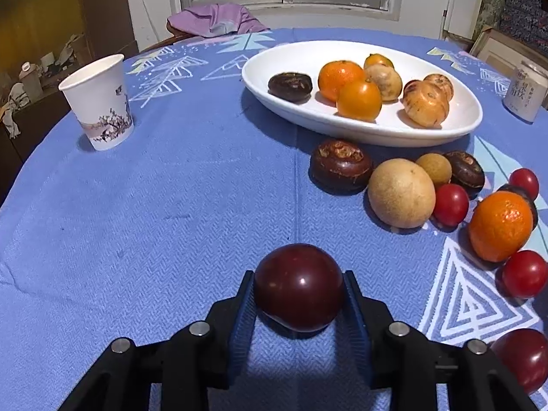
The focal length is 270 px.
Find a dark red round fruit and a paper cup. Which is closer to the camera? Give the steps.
Dark red round fruit: at (298, 290), depth ≈ 9.8 cm
Paper cup: at (100, 100), depth ≈ 17.9 cm
Compare the depths: 9.8 < 17.9
Answer: dark red round fruit
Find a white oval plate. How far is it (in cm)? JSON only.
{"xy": [298, 109], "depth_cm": 17.6}
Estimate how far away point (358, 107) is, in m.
0.196
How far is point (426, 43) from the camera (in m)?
0.490
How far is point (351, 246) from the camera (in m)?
0.151
